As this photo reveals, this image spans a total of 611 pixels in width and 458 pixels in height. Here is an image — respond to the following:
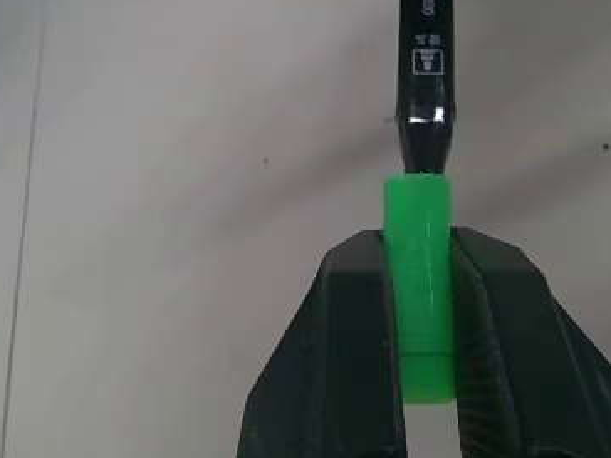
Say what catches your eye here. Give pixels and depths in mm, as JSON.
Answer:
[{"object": "small bright green cap", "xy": [420, 289], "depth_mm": 90}]

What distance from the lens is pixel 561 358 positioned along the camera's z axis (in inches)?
2.60

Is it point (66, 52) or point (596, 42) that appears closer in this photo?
point (596, 42)

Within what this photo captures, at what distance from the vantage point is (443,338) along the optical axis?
3.46 inches

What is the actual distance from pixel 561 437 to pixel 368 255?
35 mm

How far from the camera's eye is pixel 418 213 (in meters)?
0.093

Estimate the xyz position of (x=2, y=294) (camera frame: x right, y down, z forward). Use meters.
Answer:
(-0.130, 0.028, 0.296)

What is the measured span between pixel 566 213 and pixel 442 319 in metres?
0.095

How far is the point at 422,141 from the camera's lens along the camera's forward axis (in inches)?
4.11

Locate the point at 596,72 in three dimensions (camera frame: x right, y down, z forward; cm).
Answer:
(8.3, -4.5, 18.1)

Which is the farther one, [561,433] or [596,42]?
[596,42]

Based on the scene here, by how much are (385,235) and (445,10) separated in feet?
0.142

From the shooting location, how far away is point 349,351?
0.068 meters

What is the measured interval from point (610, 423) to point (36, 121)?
0.347m

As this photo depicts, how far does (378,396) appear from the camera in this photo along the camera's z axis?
6.4 cm

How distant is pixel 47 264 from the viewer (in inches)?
11.32

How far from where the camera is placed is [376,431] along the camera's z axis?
0.199 feet
